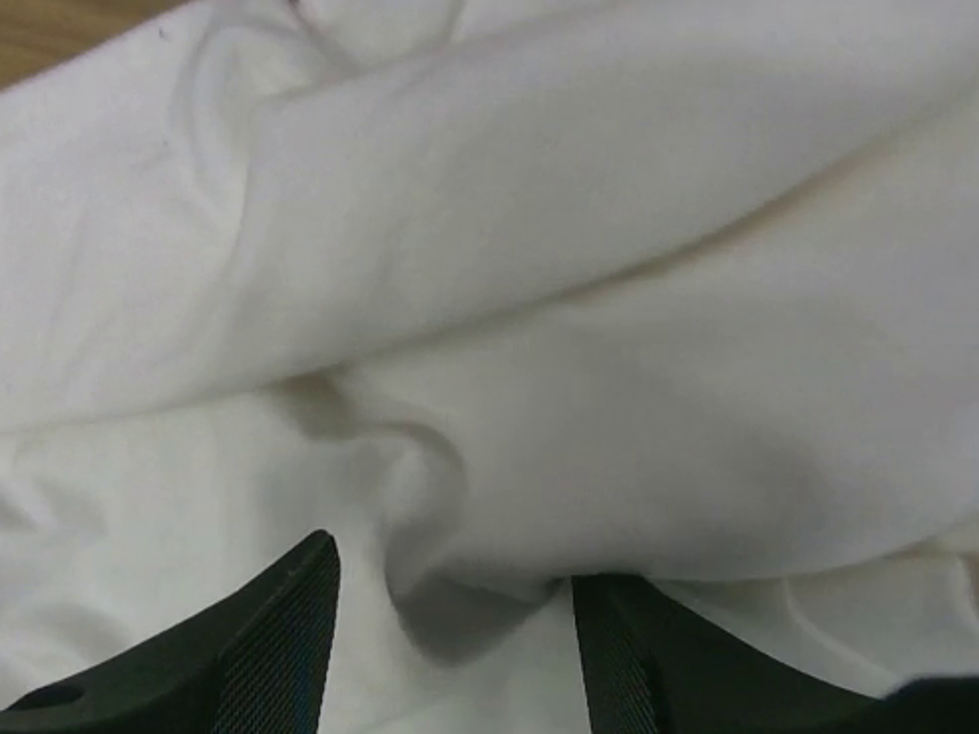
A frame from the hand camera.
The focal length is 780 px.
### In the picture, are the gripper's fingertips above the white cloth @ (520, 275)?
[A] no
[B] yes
A

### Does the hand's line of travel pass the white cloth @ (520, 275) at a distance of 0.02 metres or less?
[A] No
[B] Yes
A

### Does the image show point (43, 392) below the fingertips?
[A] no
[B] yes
A

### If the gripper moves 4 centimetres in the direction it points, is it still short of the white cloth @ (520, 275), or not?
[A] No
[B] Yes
A

